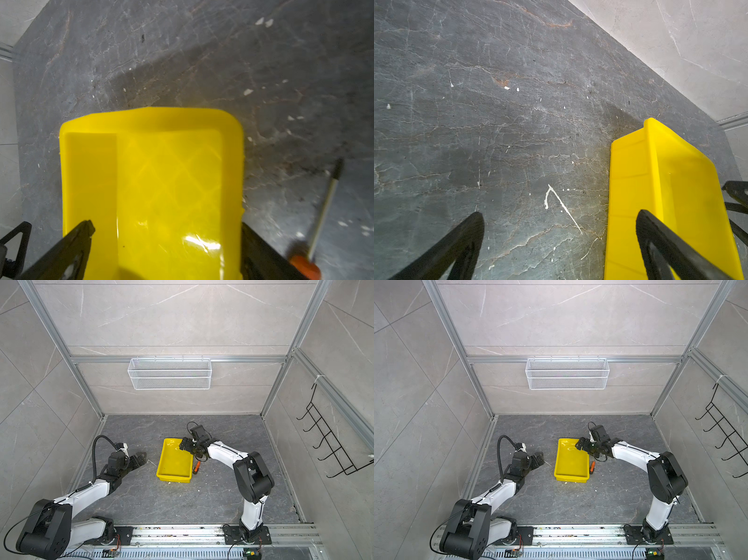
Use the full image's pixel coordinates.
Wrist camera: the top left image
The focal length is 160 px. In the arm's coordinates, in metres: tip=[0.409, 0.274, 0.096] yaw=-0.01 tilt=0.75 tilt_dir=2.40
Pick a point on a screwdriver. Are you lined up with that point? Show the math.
Screwdriver: at (324, 210)
Going straight down, the gripper lands at: (208, 190)
Offset right in the picture ~ 0.083 m
Offset up in the picture ~ 0.002 m
Picture right, in the arm's axes = (cos(yaw), sin(yaw)) = (cos(-0.01), sin(-0.01)) = (1.000, -0.010)
Picture up, in the arm's axes = (-sin(yaw), cos(yaw)) = (0.010, 1.000)
Move = offset right * picture right + offset up * picture up = 0.083 * (1.000, -0.010) + 0.002 * (0.010, 1.000) = (0.083, 0.001) m
Target = tip + move = (0.409, 0.274) + (0.083, 0.001) = (0.492, 0.275) m
Length of the move = sqrt(0.083**2 + 0.001**2) = 0.083 m
Lined up (within 0.02 m)? 0.083 >= 0.02, so no
